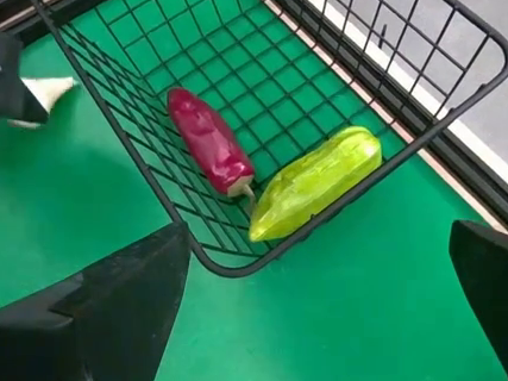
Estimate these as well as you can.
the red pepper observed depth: 32.3 cm.
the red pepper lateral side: Left.
